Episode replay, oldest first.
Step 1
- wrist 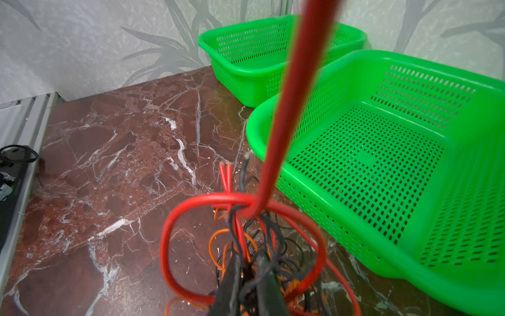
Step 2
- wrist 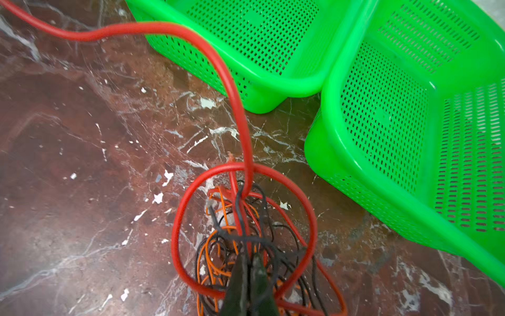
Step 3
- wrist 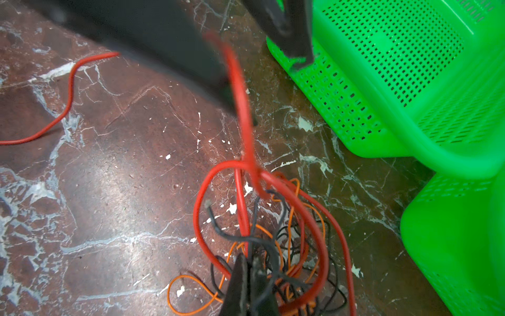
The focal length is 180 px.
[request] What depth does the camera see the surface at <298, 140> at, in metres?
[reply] Approx. 0.208 metres.
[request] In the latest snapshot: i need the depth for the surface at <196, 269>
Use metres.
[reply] Approx. 0.166 metres.
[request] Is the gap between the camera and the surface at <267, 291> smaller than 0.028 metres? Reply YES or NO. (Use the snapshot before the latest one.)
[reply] NO.
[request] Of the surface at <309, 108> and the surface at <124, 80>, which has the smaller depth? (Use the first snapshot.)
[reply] The surface at <309, 108>.
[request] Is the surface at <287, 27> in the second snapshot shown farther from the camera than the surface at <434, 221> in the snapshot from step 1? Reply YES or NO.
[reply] YES.
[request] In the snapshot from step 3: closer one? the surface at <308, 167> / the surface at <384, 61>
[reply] The surface at <308, 167>.
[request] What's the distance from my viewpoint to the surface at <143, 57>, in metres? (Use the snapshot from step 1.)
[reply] Approx. 0.522 metres.
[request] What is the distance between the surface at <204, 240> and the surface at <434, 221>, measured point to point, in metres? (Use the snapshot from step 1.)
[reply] Approx. 0.291 metres.
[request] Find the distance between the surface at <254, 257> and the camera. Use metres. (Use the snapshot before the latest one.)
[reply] Approx. 0.087 metres.
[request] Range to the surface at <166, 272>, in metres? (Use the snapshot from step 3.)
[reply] Approx. 0.162 metres.
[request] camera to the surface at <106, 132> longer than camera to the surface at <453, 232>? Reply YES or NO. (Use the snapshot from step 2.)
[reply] YES.
